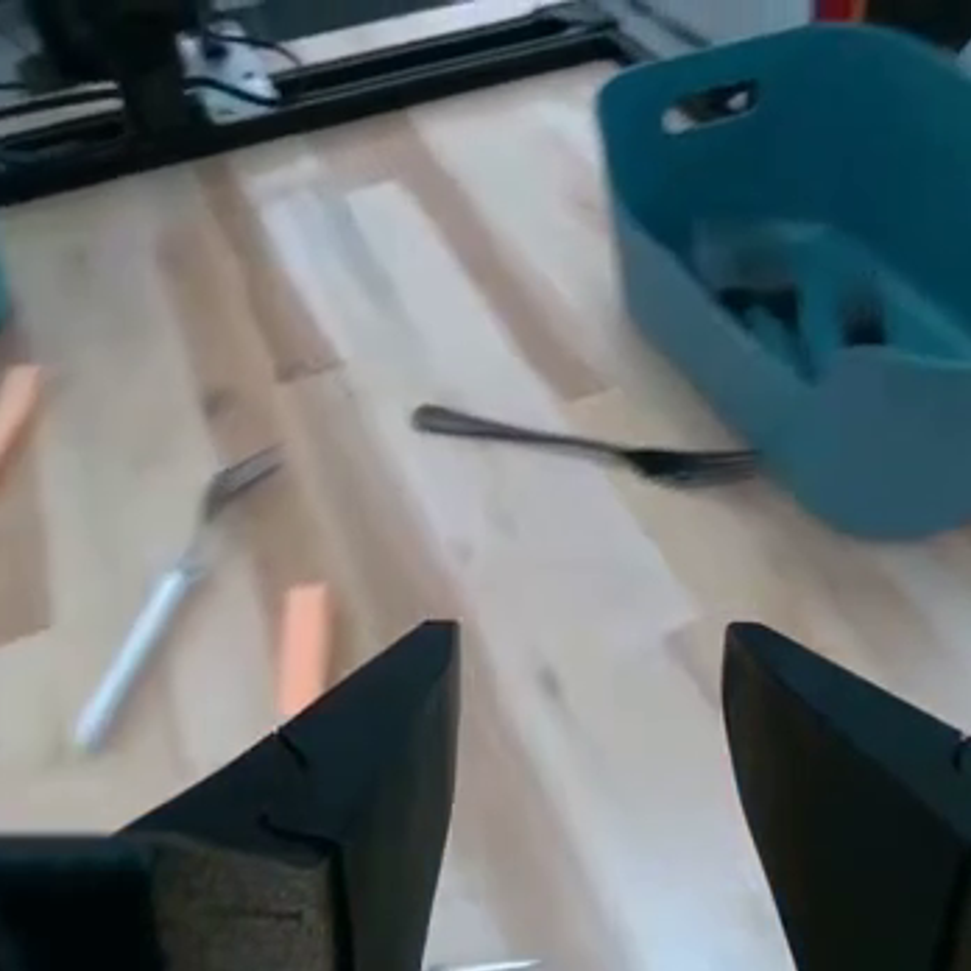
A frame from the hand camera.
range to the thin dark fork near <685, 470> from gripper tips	34 centimetres
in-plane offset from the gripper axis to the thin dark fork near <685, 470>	right 7 centimetres and down 8 centimetres
